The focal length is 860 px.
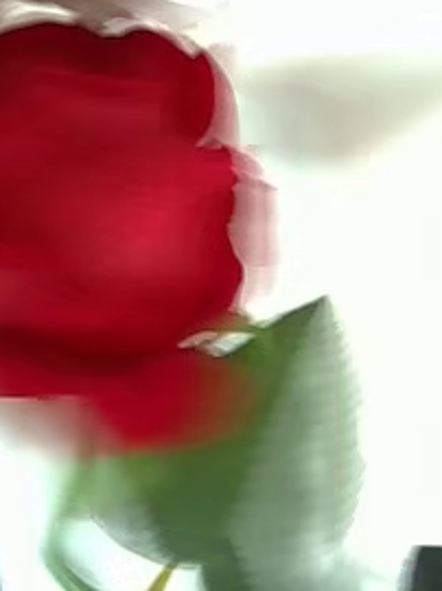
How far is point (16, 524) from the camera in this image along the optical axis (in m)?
0.222

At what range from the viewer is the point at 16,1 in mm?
157

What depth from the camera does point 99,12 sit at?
165 millimetres

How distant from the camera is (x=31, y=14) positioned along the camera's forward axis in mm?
164
